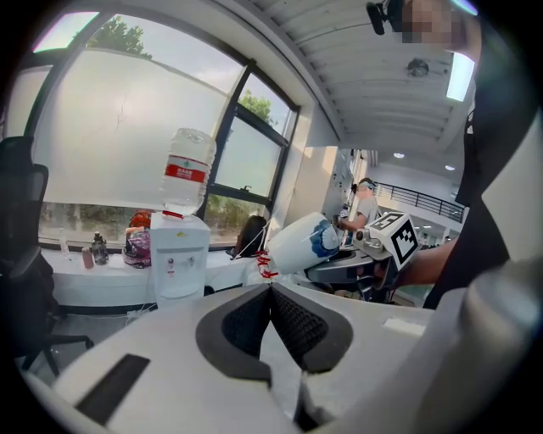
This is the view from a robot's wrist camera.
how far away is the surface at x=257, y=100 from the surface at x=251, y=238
168 cm.
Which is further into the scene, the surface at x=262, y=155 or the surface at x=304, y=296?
The surface at x=262, y=155.
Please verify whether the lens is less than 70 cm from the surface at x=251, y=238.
No.
